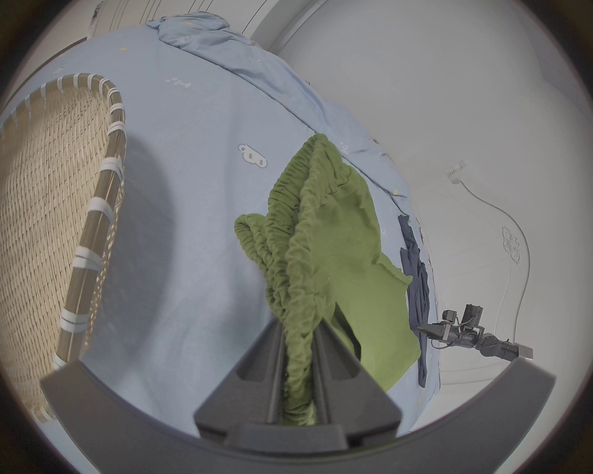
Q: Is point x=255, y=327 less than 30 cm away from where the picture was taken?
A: yes
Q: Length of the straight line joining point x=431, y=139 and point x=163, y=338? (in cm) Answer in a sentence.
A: Taking depth into account, point x=431, y=139 and point x=163, y=338 are 206.5 cm apart.
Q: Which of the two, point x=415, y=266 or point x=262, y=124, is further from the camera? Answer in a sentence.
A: From the camera's viewpoint, the farther of point x=415, y=266 and point x=262, y=124 is point x=415, y=266.
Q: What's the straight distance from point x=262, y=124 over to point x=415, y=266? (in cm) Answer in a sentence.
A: Point x=262, y=124 and point x=415, y=266 sit about 70.4 cm from each other.
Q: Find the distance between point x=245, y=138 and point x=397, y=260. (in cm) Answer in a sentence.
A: Going straight from point x=245, y=138 to point x=397, y=260 covers 53.2 cm.
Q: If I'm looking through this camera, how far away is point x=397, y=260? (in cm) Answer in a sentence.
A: The distance between the lens and point x=397, y=260 is 46.7 cm.
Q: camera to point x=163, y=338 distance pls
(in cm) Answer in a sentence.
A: From where the picture was taken, point x=163, y=338 is about 9.2 cm away.
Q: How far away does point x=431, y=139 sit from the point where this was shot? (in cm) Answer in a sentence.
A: The z-distance from the camera to point x=431, y=139 is 112.8 cm.
